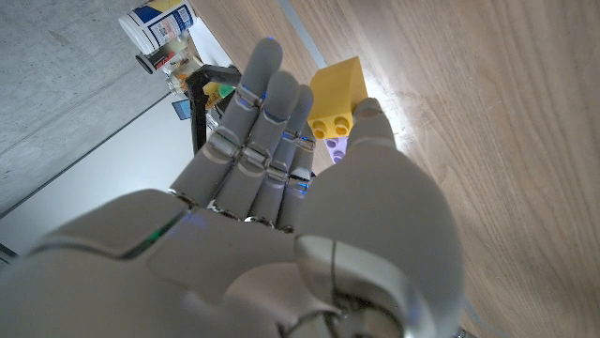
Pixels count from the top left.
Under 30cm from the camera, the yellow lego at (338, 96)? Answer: yes
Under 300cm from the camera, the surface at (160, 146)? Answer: yes
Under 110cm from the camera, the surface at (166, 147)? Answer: no
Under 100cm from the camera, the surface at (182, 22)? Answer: yes
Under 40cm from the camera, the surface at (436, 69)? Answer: yes
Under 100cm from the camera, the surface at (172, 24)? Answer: yes
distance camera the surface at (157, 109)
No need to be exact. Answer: It's roughly 196cm from the lens.
